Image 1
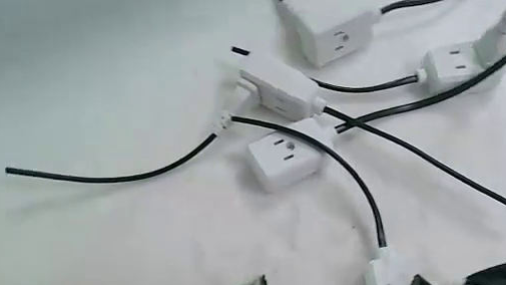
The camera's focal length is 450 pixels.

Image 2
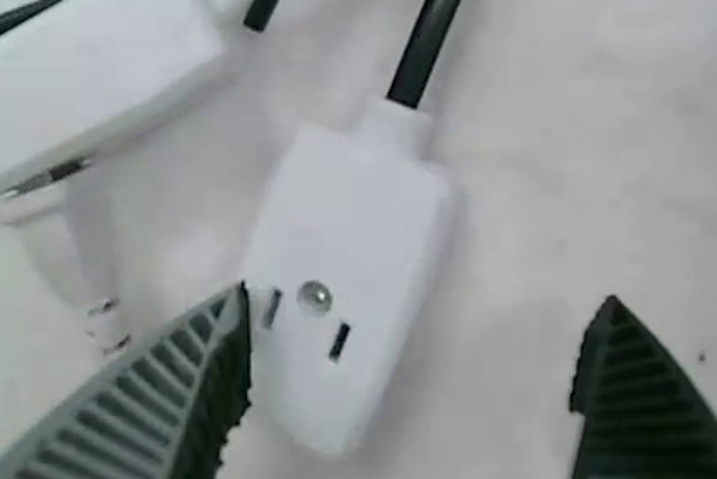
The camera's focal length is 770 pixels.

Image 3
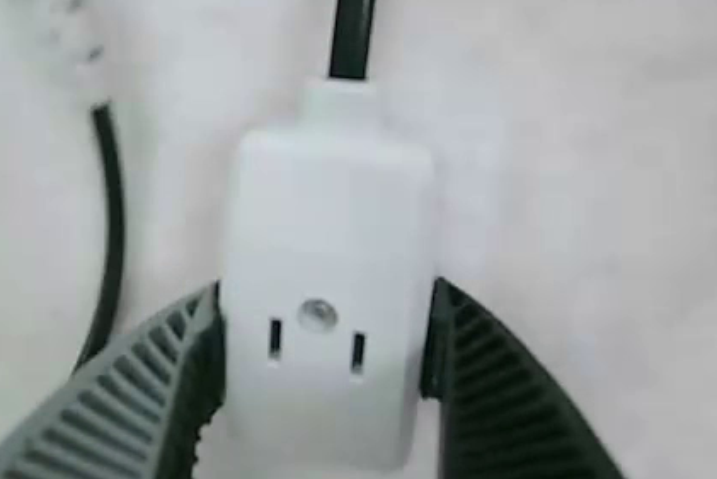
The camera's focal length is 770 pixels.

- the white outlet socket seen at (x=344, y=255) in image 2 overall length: 5 centimeters.
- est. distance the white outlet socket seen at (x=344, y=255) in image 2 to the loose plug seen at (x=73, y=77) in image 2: 5 centimeters.
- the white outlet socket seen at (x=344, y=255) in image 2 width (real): 3 centimeters.
